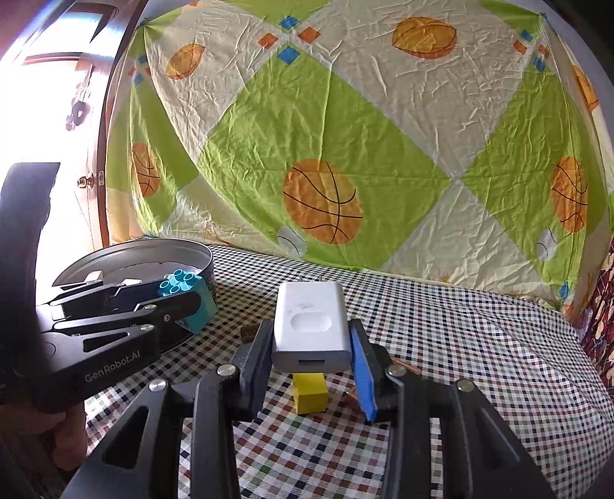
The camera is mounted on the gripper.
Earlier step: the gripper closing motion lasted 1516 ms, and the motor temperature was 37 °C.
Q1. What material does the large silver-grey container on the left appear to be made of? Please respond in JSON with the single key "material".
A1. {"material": "metal"}

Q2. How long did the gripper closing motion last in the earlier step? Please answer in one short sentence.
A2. The gripper closing motion lasted 1516 ms.

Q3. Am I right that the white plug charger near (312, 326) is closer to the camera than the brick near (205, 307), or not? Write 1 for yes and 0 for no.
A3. 1

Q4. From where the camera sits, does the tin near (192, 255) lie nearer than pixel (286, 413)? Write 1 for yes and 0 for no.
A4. 0

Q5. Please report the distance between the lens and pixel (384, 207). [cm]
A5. 39.6 cm.

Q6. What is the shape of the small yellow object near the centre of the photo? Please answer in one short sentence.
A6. The small yellow object is shaped like a cube.

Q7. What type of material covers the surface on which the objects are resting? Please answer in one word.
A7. Cloth

